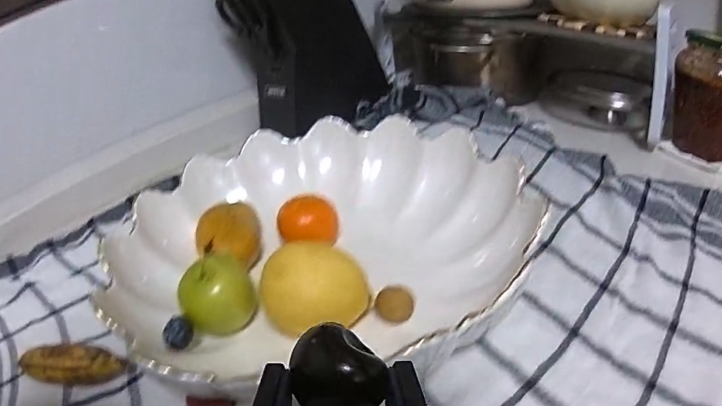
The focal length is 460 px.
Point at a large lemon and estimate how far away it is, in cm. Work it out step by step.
Location: (312, 282)
Endpoints: (260, 296), (364, 275)
Span in the image = √((364 - 260)² + (296 - 275)²) = 106 px
Actual span ≈ 5.9 cm
Distance = focal length × actual span / span in the image = 460 × 5.9 / 106 = 25.6 cm
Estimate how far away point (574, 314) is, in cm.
26.1
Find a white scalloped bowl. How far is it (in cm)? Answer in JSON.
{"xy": [443, 222], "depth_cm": 33.6}
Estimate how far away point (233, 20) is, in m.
0.468
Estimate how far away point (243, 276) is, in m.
0.270
